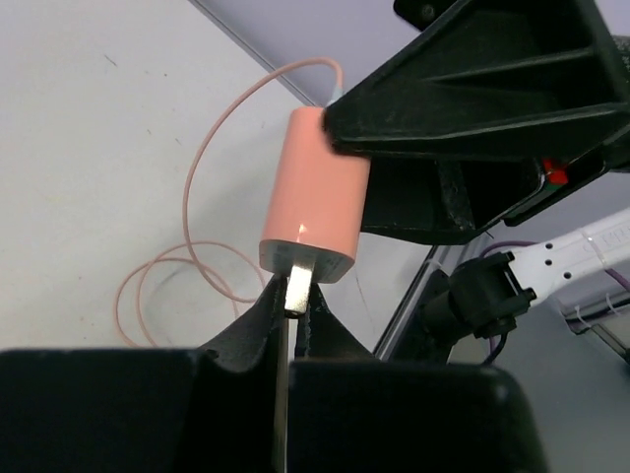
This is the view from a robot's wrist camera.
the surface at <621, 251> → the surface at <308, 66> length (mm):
586
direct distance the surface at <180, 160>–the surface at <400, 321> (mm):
361
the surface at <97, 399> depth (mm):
31
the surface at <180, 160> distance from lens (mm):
500
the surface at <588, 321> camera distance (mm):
690
